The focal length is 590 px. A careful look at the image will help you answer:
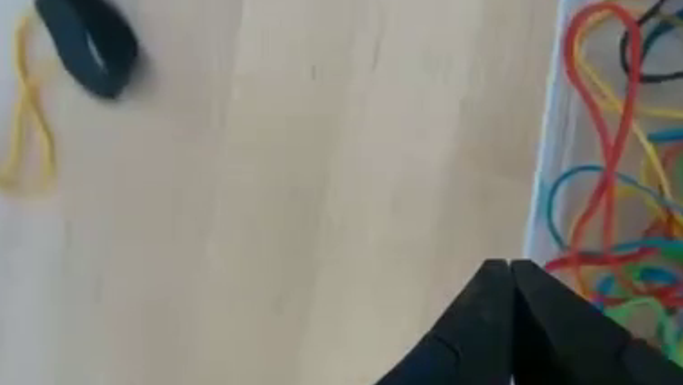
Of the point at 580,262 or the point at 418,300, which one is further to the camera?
the point at 418,300

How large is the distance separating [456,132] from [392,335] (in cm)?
8.1

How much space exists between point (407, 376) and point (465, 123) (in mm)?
157

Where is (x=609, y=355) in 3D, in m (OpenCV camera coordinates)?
(0.032, 0.019, 0.065)

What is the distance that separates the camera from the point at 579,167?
193 millimetres

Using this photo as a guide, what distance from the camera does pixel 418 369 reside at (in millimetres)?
65

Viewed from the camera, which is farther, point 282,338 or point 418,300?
point 282,338

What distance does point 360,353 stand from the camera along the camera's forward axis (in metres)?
0.229

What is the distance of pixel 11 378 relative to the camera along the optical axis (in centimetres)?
29.1

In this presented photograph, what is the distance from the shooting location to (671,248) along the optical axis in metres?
0.166

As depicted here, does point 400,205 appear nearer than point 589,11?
No

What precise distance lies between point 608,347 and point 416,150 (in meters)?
0.154

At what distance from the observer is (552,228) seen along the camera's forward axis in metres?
0.196

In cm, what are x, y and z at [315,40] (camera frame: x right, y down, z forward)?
(-0.9, -5.8, 22.8)

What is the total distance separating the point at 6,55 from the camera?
0.280 meters

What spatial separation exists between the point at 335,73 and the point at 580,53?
0.091 metres

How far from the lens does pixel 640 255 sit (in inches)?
6.68
